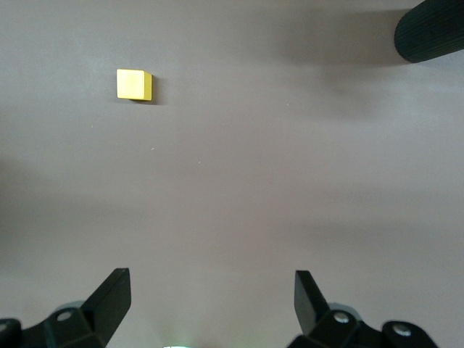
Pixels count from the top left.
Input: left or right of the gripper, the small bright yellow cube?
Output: It's left for the small bright yellow cube.
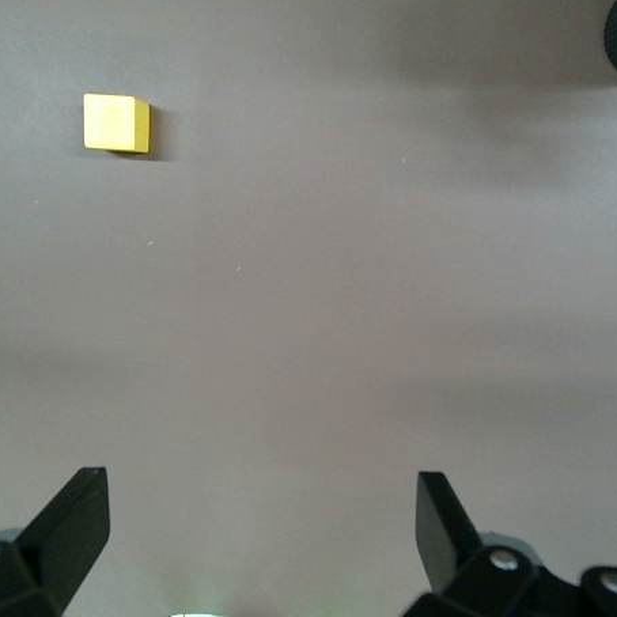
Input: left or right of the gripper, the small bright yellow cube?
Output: It's left for the small bright yellow cube.
